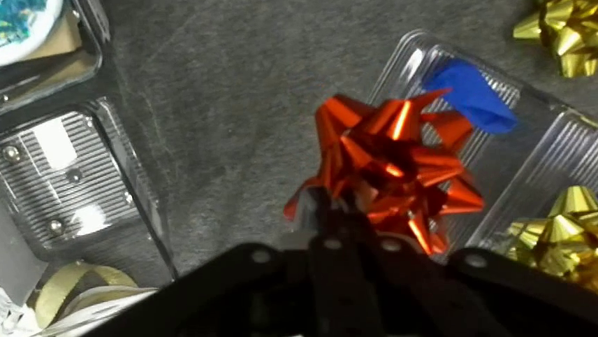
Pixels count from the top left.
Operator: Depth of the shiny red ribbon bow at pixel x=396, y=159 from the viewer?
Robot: 16.3 centimeters
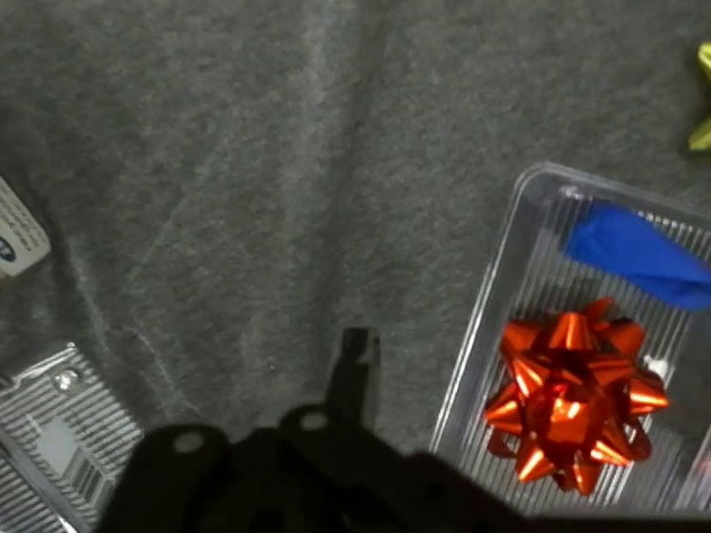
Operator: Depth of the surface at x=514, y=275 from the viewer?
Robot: 24.9 centimeters
